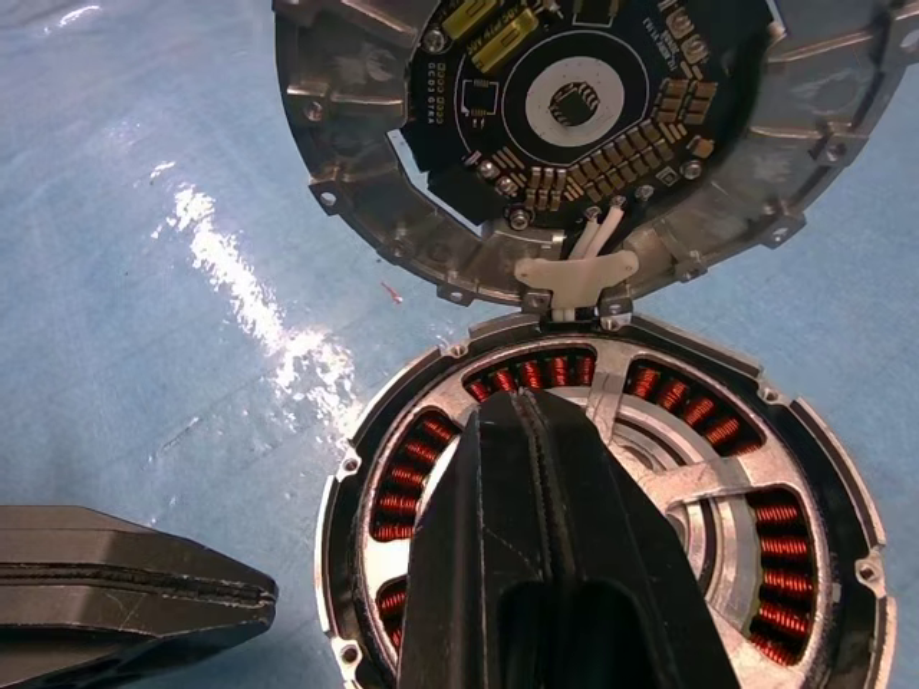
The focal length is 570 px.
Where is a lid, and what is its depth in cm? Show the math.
Pixel: (658, 139)
Edge pixels: (305, 158), (853, 158)
Size in the image = 853 - 305 = 548 px
Real size: about 9.2 cm
Distance from the camera = focal length * real size / size in the image = 570 * 9.2 / 548 = 9.6 cm
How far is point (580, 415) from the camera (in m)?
0.091
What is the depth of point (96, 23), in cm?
39.3
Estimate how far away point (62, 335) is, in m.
0.201
